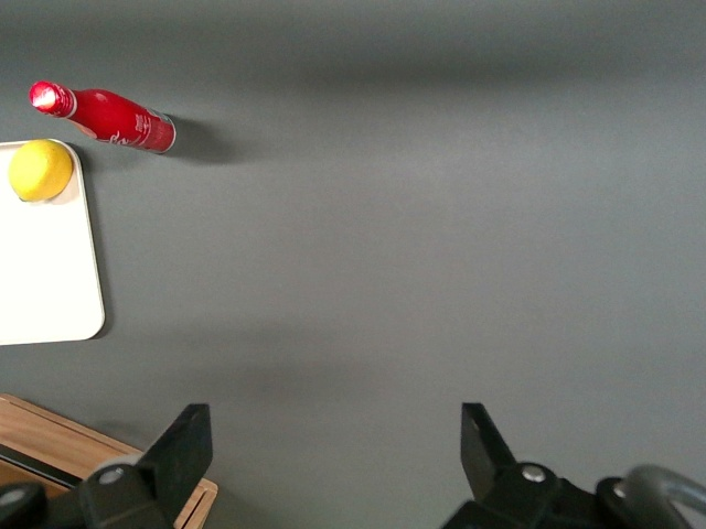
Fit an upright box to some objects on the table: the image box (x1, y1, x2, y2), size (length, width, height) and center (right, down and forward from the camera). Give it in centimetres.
red bottle: [29, 80, 175, 153], [5.4, 4.7, 17.8], [-24.9, -15.3, 45.8] cm

